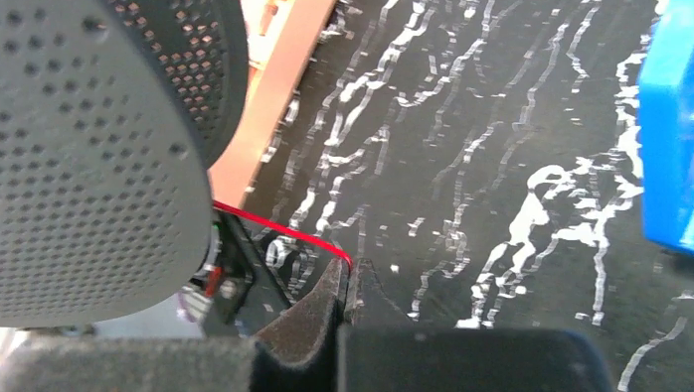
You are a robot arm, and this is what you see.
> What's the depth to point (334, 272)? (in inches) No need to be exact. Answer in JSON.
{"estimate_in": 5}
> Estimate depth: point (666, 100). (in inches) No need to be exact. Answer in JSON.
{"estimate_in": 4}
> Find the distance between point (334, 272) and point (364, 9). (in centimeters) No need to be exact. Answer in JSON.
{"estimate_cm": 36}
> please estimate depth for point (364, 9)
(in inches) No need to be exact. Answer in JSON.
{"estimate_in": 17}
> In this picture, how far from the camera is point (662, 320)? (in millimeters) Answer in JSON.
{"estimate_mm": 187}
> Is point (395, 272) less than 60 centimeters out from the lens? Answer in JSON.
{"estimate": true}
